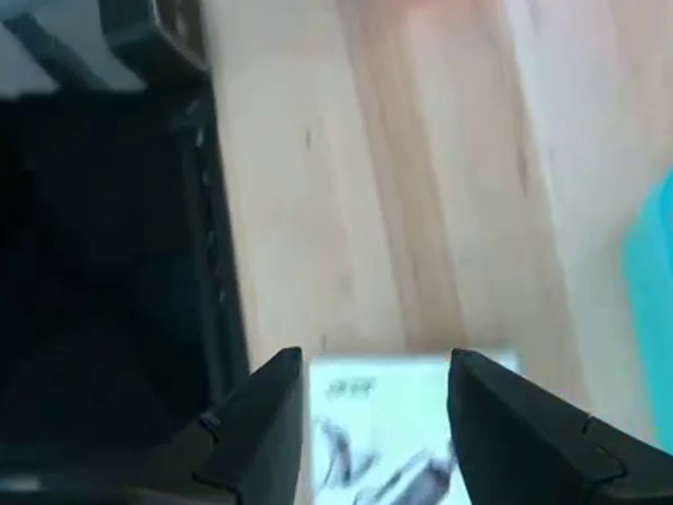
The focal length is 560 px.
> wrist view, fingers at the white printed card at (x=389, y=475), up or down? Answer in a sentence.
As shown by the wrist cam, the gripper reaches the white printed card at (x=389, y=475) in aim by moving down.
> By how much should the gripper move forward to bring its tips level with the white printed card at (x=389, y=475) in inches? Answer in a sentence.
Projected onto the approach axis, the distance from the fingertips to the white printed card at (x=389, y=475) comes to 3.6 inches.
